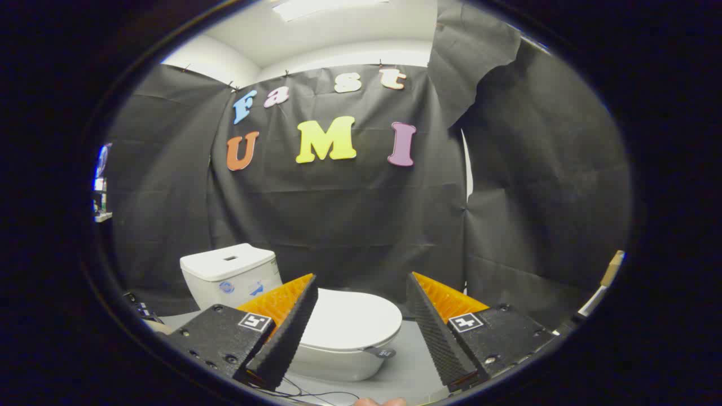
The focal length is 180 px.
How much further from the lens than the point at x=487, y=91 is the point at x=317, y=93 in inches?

25.0 in

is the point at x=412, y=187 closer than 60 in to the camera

yes

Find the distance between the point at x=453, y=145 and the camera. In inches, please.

34.1 in

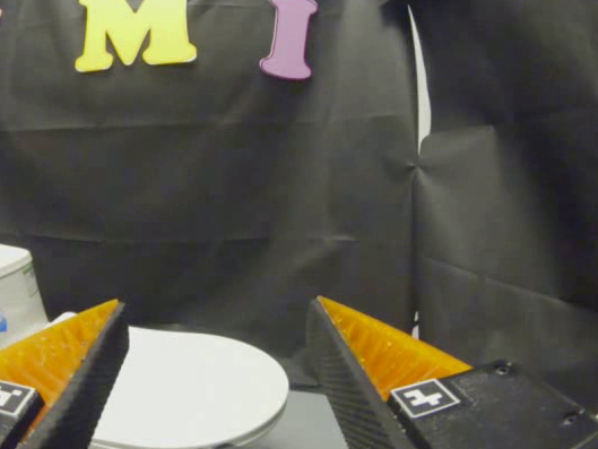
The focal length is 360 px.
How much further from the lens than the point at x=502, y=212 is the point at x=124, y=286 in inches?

17.8 in

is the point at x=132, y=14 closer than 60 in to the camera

yes

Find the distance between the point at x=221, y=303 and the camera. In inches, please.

46.2 in

